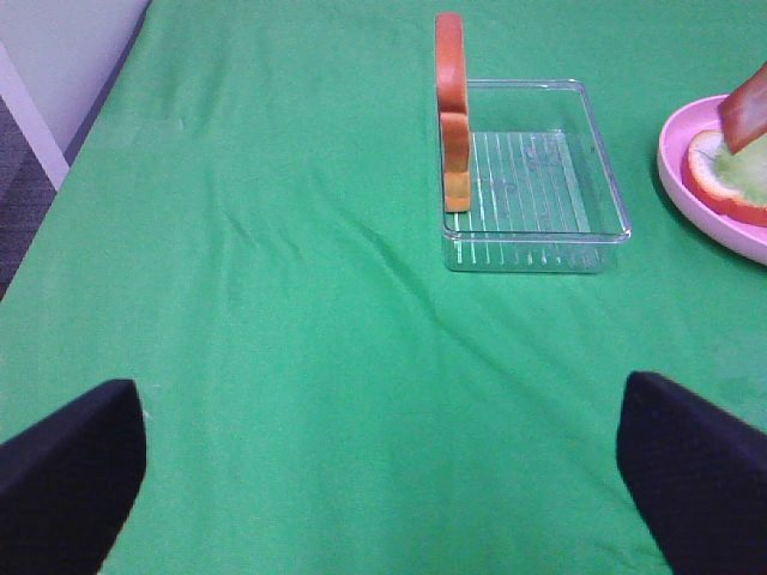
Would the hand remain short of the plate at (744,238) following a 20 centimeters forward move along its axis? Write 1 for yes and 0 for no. 1
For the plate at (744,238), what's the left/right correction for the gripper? right by 27.4 centimeters
